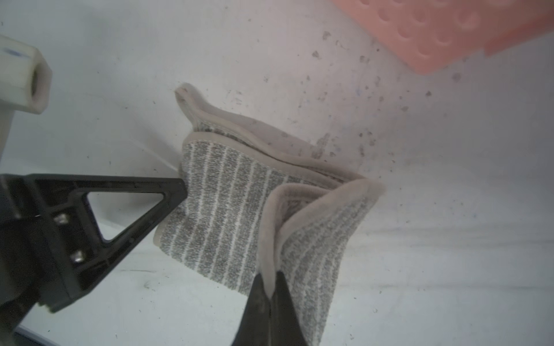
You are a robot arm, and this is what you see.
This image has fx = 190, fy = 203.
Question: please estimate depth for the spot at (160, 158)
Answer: About 167 millimetres from the camera.

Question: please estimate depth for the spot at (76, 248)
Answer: About 104 millimetres from the camera.

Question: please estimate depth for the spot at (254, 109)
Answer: About 151 millimetres from the camera.

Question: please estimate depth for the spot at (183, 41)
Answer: About 153 millimetres from the camera.

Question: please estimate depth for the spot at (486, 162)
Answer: About 133 millimetres from the camera.

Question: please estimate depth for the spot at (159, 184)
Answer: About 141 millimetres from the camera.

